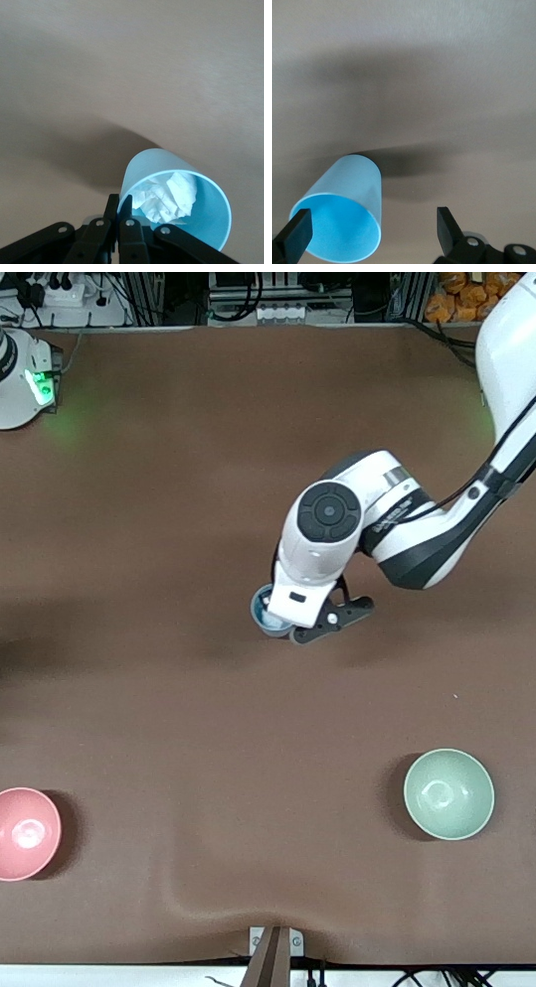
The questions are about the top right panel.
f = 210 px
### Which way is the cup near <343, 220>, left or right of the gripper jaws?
Left.

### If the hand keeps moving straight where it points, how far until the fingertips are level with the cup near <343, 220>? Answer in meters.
Around 0.058m.

